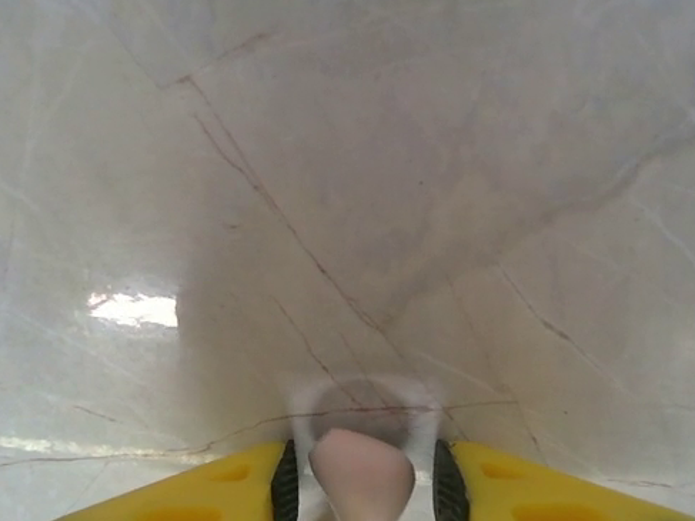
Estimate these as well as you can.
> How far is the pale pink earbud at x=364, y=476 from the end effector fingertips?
7 mm
